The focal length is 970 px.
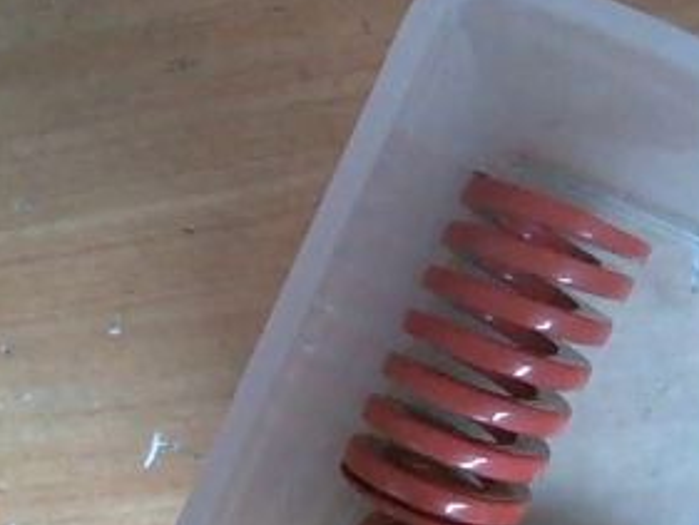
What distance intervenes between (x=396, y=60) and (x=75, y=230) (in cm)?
10.1

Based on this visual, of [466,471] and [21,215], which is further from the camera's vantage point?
[21,215]

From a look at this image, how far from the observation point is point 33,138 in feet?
0.600

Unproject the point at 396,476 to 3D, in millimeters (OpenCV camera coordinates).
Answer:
(7, 30, 137)

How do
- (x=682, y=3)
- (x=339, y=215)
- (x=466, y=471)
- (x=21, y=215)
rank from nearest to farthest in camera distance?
(x=339, y=215) < (x=466, y=471) < (x=682, y=3) < (x=21, y=215)

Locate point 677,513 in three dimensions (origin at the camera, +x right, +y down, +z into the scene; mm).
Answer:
(56, 43, 160)

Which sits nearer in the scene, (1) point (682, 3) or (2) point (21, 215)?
(1) point (682, 3)

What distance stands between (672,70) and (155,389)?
11.5cm

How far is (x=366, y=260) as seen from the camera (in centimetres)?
11.5

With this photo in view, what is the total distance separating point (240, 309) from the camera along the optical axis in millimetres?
176

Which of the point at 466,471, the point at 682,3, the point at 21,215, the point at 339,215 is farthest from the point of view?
the point at 21,215

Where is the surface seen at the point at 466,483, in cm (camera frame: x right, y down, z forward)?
(1.7, 3.2, 13.9)

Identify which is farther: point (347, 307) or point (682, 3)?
point (682, 3)

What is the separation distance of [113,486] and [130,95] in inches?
2.83

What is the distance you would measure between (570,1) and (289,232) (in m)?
0.088

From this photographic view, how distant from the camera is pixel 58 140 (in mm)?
182

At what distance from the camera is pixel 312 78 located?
6.83 inches

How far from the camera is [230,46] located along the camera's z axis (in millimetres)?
176

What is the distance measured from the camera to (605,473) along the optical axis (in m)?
0.162

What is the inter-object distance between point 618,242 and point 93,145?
0.098 m

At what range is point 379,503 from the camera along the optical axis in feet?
0.456

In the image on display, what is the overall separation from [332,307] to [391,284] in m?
0.024

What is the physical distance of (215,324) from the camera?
0.177 metres
